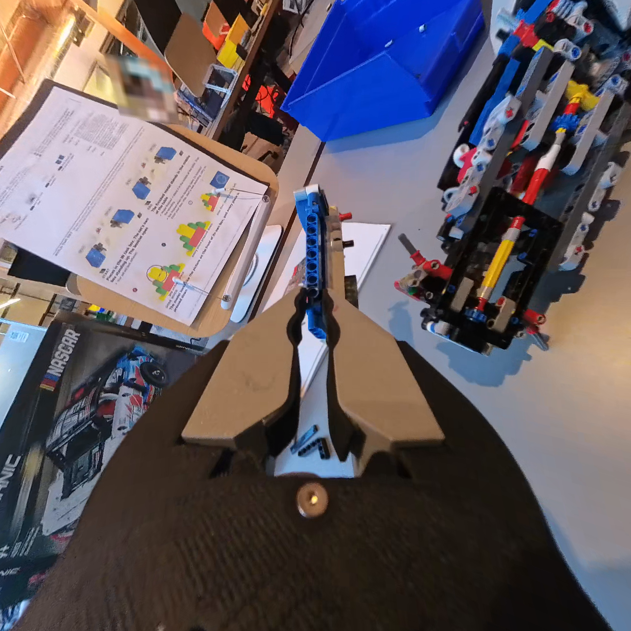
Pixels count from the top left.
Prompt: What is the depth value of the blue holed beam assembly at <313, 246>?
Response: Roughly 148 millimetres.

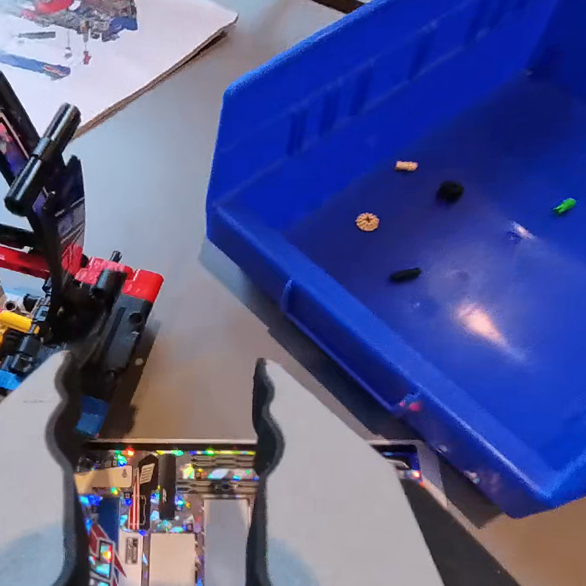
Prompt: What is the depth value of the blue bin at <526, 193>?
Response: Roughly 390 millimetres.

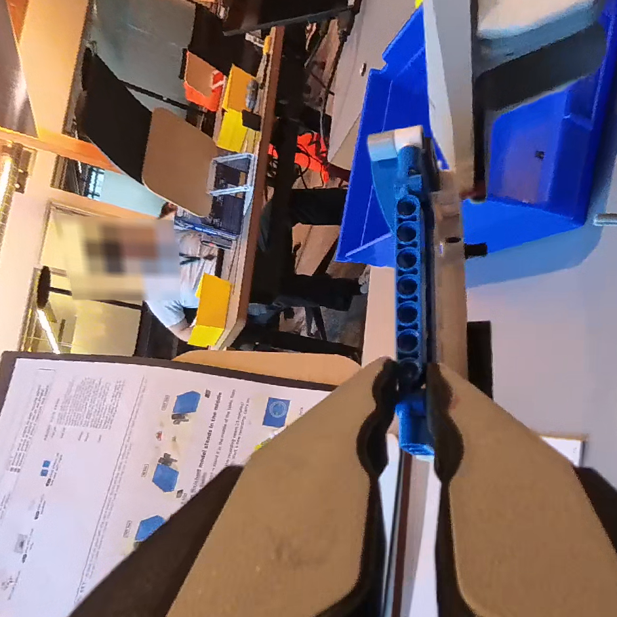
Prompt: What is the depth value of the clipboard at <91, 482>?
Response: Roughly 582 millimetres.

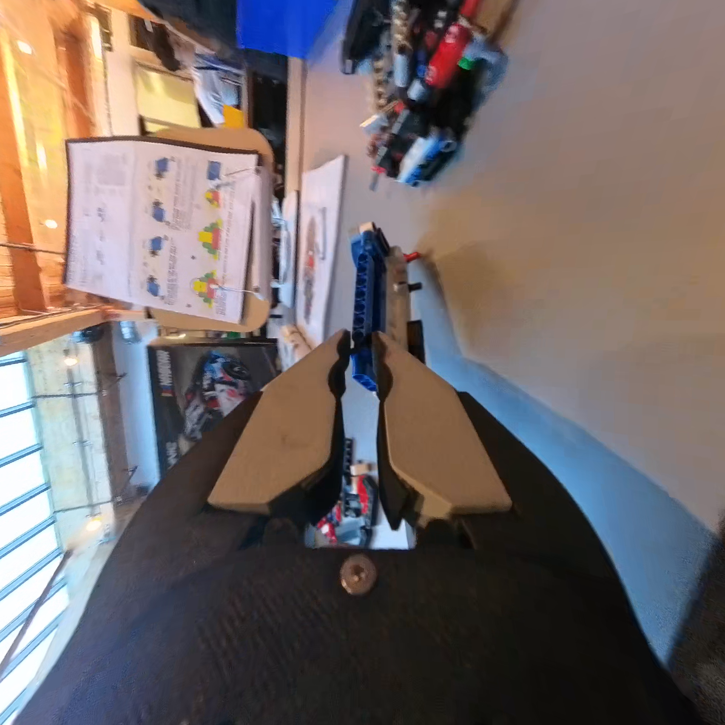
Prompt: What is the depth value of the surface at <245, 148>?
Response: Roughly 512 millimetres.

